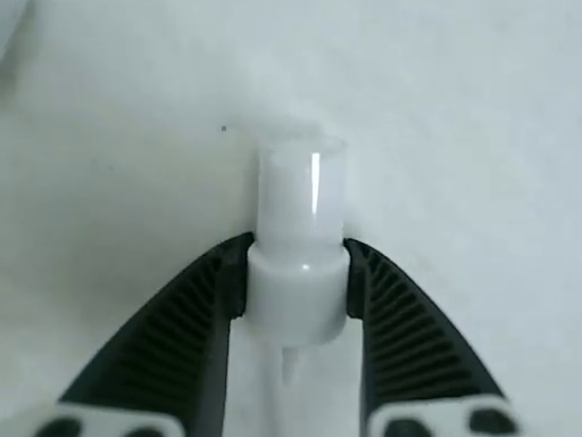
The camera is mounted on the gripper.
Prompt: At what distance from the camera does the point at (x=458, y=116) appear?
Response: 127 millimetres.

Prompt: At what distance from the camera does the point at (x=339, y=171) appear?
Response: 119 millimetres.

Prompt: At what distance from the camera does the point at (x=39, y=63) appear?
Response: 125 millimetres.

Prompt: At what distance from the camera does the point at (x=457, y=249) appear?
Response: 140 millimetres.

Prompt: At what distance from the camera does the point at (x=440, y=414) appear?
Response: 79 millimetres.

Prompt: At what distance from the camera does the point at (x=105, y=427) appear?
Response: 78 millimetres.

